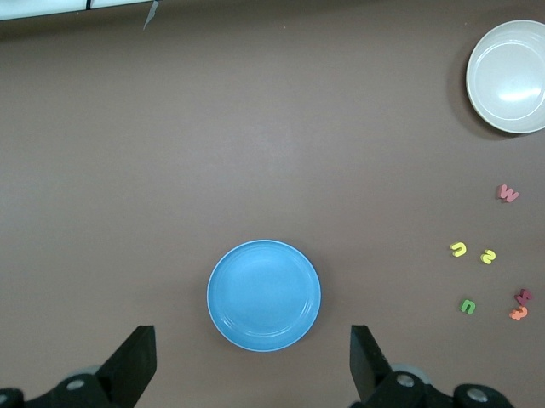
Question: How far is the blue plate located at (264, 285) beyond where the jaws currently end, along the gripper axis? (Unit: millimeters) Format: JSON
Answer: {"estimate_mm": 418}

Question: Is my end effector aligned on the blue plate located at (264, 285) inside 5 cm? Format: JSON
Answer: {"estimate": false}

